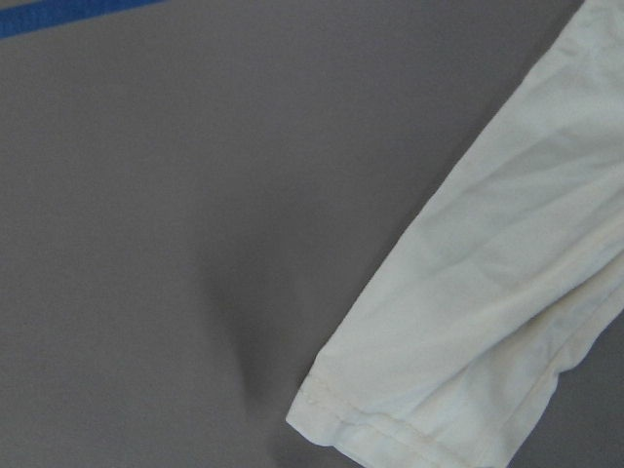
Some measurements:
> Looking at this photo, what's the depth of the surface at [269, 278]?
A. 17.5 cm
B. 28.1 cm
A
> how far between the surface at [269, 278] and the surface at [192, 175]
A. 4.8 cm
B. 1.3 cm
C. 2.5 cm
D. 9.5 cm
A
> 11 cm: is the surface at [395, 313] farther than that from the camera?
A. Yes
B. No
A
> The surface at [192, 175] — depth?
A. 16.9 cm
B. 8.4 cm
A
> So how far away from us is the surface at [36, 25] in this picture?
A. 10.1 cm
B. 15.9 cm
B
